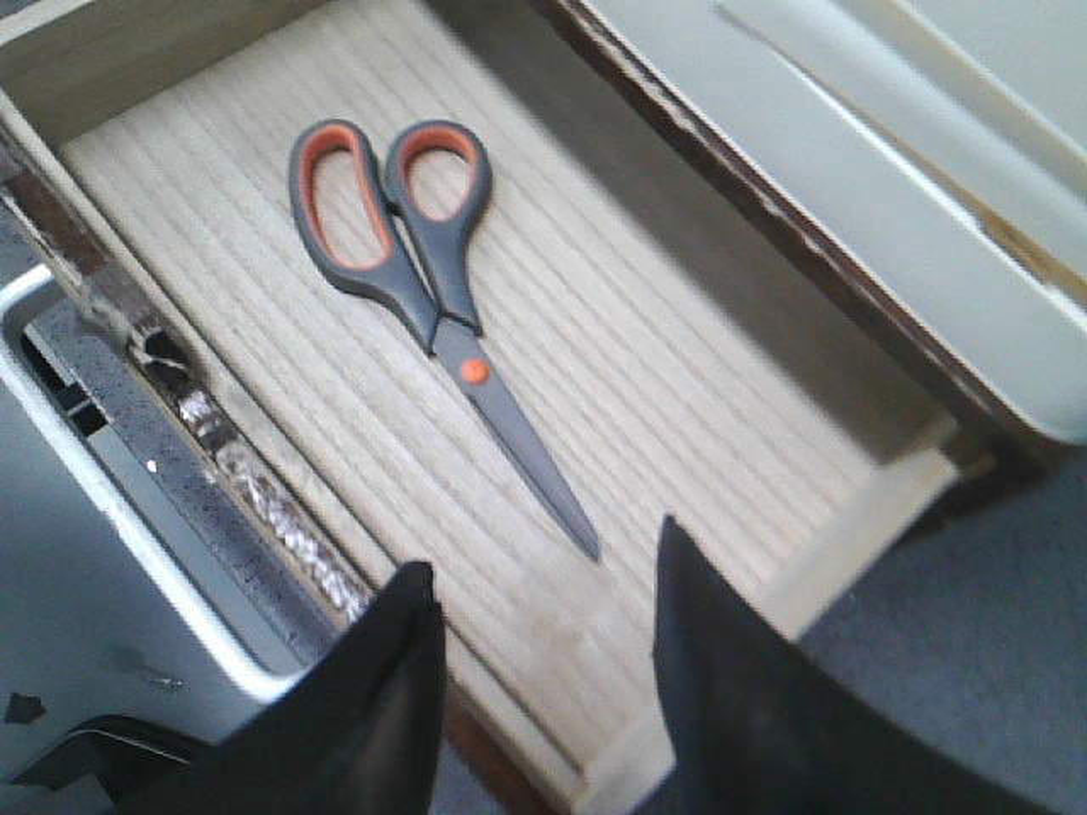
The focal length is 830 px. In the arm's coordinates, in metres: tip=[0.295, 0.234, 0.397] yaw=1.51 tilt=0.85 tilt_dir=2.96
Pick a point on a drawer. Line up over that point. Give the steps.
Drawer: at (697, 386)
Spot straight below the gripper: (500, 712)
Gap right in the image ≈ 0.075 m
Gap up in the image ≈ 0.116 m
Image right, in the arm's axes = (cos(yaw), sin(yaw)) = (cos(1.51), sin(1.51)) = (0.061, 0.998)
Image up, in the arm's axes = (-sin(yaw), cos(yaw)) = (-0.998, 0.061)
Move = gap right × image right + gap up × image up = 0.075 × (0.061, 0.998) + 0.116 × (-0.998, 0.061) = (-0.111, 0.082) m
New position = tip + move = (0.295, 0.234) + (-0.111, 0.082) = (0.184, 0.316) m
Distance to move = √((-0.111)² + 0.082²) = 0.138 m
Already lined up (within 0.02 m)? 0.138 ≥ 0.02, so no
